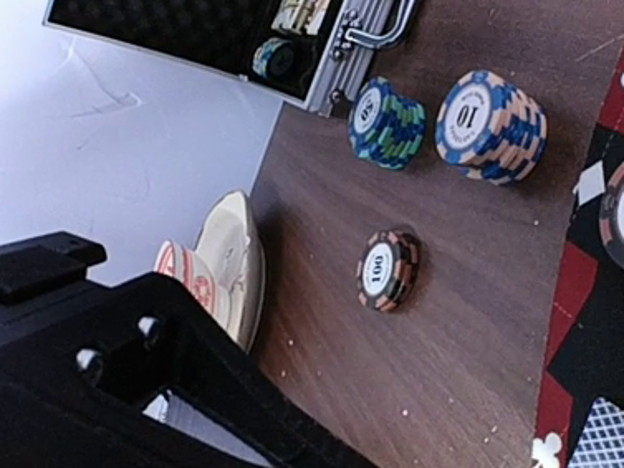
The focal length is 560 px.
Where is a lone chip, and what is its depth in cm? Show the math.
Location: (389, 268)
Edges: (375, 308), (401, 231)
Size in pixels = √((401 - 375)² + (308 - 231)²) = 81 px
Physical size ≈ 4.0 cm
Distance = focal length × physical size / size in pixels = 560 × 4.0 / 81 = 27.7 cm
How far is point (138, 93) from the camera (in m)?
0.53
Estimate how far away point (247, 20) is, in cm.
52.2
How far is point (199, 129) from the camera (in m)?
0.57
